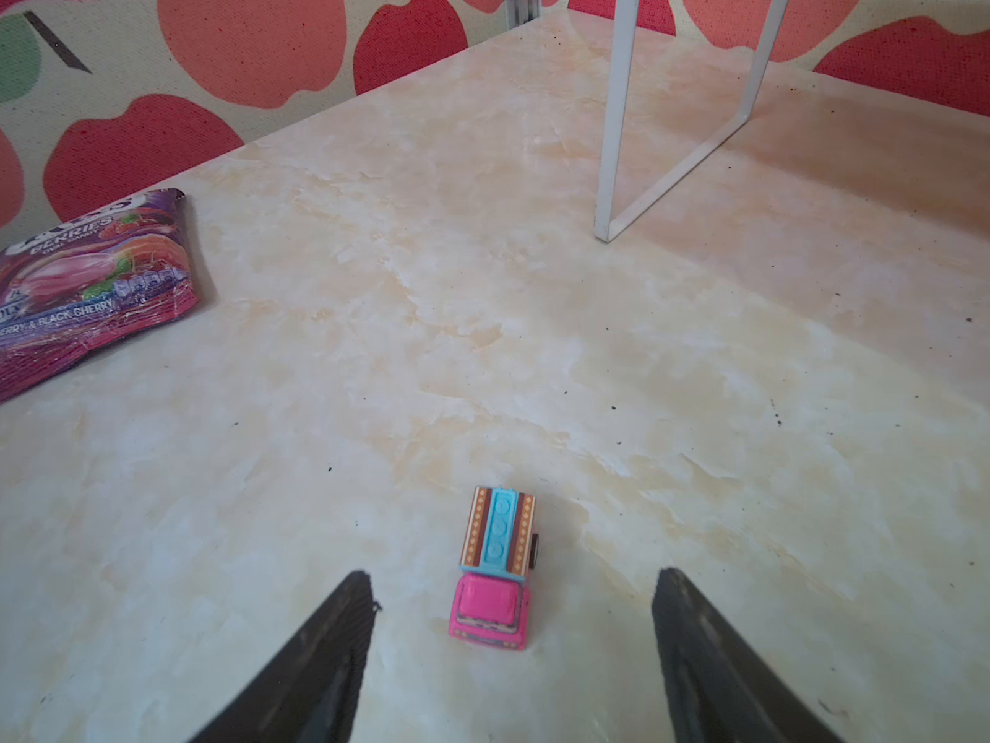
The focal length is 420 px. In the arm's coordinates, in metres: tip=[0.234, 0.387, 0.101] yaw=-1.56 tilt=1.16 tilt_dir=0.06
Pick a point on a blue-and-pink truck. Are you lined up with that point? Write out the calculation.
Blue-and-pink truck: pixel (495, 569)
Spot straight below the gripper: (531, 649)
Gap right in the image ~ -0.011 m
Gap up in the image ~ 0.019 m
Image right, in the arm's axes = (cos(yaw), sin(yaw)) = (cos(-1.56), sin(-1.56)) = (0.011, -1.000)
Image up, in the arm's axes = (-sin(yaw), cos(yaw)) = (1.000, 0.011)
Move = gap right * image right + gap up * image up = -0.011 * (0.011, -1.000) + 0.019 * (1.000, 0.011) = (0.019, 0.011) m
Target = tip + move = (0.234, 0.387) + (0.019, 0.011) = (0.253, 0.398) m
Length of the move = sqrt(0.019**2 + 0.011**2) = 0.022 m
Lined up (within 0.02 m)? 0.022 >= 0.02, so no
